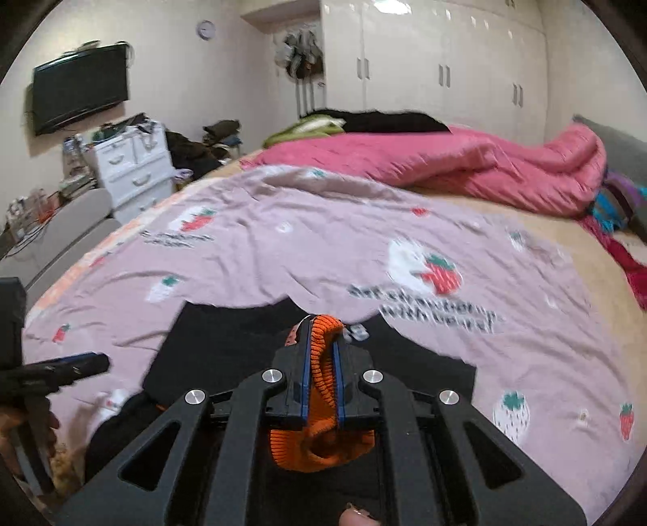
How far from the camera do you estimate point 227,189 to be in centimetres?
70.6

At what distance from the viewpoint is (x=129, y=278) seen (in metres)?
0.42

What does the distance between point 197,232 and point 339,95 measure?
2.33m

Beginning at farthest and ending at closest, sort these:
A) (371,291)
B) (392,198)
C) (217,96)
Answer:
(217,96) → (392,198) → (371,291)

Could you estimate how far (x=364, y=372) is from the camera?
7.8 centimetres

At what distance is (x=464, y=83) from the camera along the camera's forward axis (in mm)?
1589

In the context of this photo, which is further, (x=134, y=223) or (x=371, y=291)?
(x=134, y=223)

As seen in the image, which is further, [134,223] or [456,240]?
[134,223]

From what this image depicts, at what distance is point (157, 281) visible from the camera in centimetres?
41.1

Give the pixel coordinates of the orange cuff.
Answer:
(323, 376)

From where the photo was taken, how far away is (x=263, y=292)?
0.39 metres

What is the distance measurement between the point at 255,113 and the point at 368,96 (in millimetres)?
1447

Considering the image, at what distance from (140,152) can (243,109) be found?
1712 millimetres

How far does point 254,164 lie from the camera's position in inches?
40.32

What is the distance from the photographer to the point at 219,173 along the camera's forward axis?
104.6 cm

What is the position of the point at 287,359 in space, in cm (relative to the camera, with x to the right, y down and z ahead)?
(-1.3, 3.5, 8.7)

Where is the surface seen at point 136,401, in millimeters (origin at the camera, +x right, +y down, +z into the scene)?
(-230, 169, 209)

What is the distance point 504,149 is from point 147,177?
1970 millimetres
